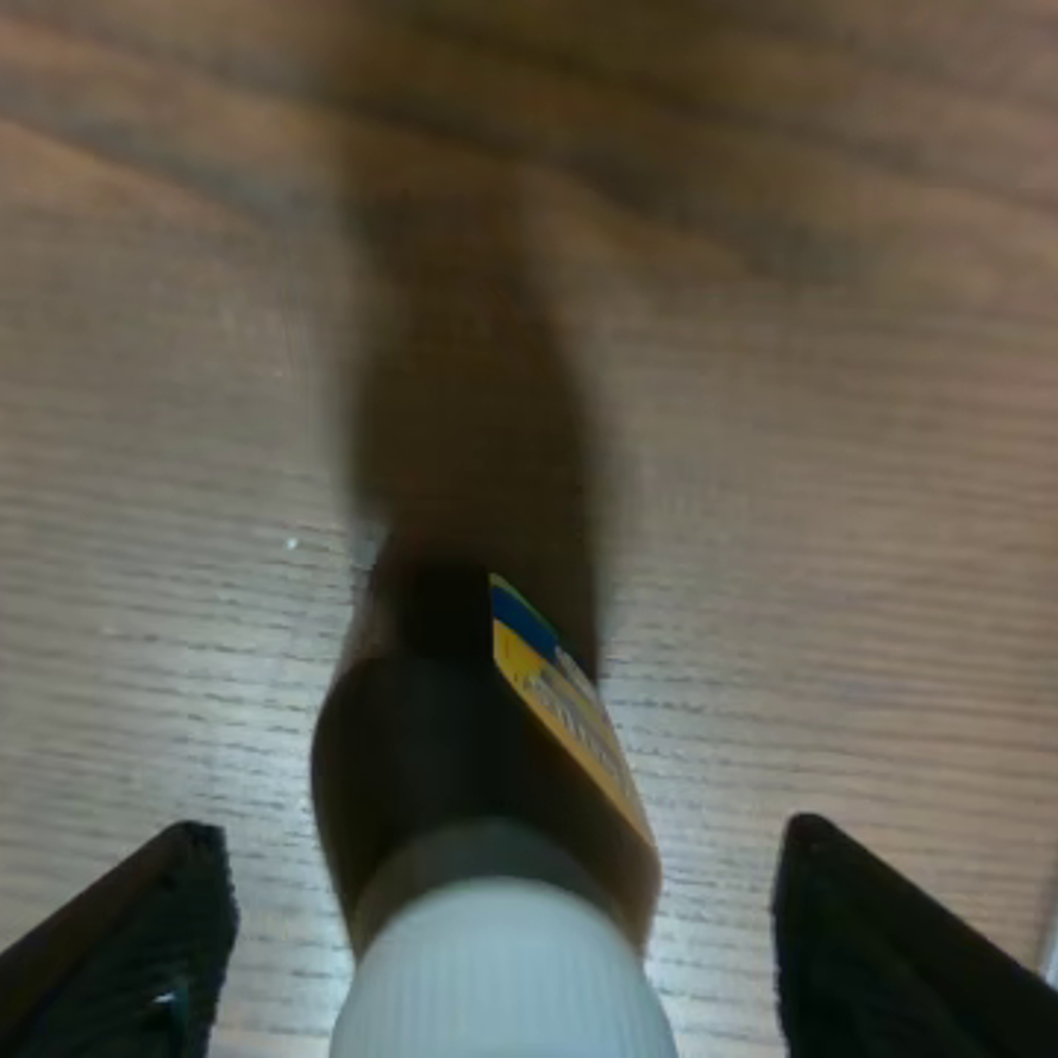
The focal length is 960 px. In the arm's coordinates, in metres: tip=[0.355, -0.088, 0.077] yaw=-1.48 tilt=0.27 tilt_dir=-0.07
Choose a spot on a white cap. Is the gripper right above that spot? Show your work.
White cap: pixel (501, 968)
Spot straight below the gripper: (468, 868)
Offset right in the picture ≈ 0.002 m
Offset up in the picture ≈ 0.003 m
Picture right, in the arm's axes = (cos(yaw), sin(yaw)) = (cos(-1.48), sin(-1.48)) = (0.091, -0.996)
Picture up, in the arm's axes = (-sin(yaw), cos(yaw)) = (0.996, 0.091)
Move = offset right · picture right + offset up · picture up = 0.002 · (0.091, -0.996) + 0.003 · (0.996, 0.091) = (0.003, -0.002) m
Target = tip + move = (0.355, -0.088) + (0.003, -0.002) = (0.358, -0.090) m
Distance to move = √(0.003² + (-0.002)²) = 0.004 m
Lined up (within 0.02 m)? 0.004 < 0.02, so yes
